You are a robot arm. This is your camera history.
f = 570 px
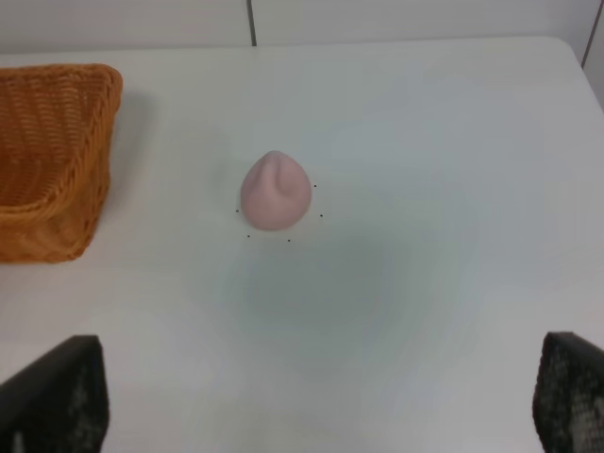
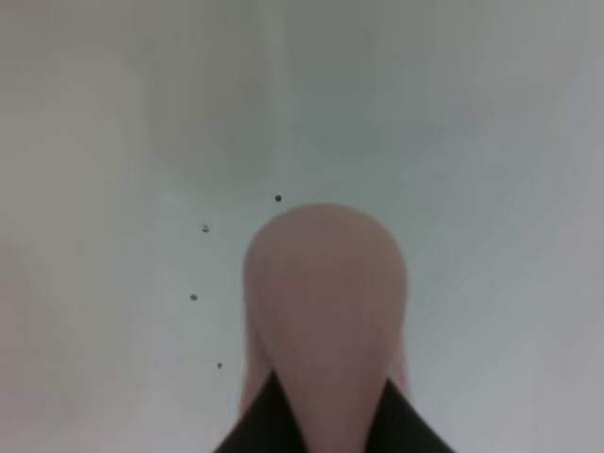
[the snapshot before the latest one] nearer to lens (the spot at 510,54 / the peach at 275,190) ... the peach at 275,190
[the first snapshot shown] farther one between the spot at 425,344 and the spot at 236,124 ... the spot at 236,124
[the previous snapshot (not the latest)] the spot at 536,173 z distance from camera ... 54 centimetres
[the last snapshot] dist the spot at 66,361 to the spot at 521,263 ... 21 centimetres
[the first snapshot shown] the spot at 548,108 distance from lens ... 60 centimetres
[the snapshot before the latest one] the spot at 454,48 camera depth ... 68 centimetres
